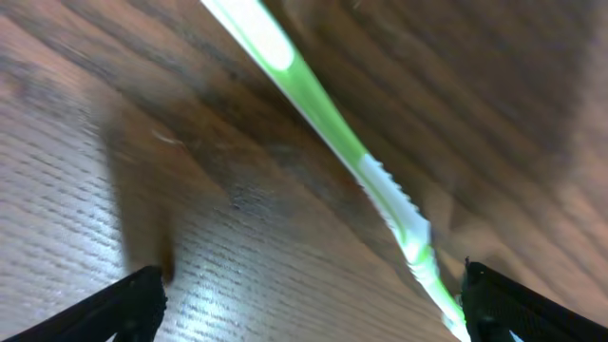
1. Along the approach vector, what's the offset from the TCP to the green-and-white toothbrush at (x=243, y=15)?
1.3 centimetres
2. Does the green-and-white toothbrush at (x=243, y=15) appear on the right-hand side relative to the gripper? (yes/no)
no
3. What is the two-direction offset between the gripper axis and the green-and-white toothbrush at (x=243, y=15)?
left 1.4 centimetres, up 7.3 centimetres
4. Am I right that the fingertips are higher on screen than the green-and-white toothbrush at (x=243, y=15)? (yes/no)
no
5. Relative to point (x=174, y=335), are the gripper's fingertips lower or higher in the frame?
higher
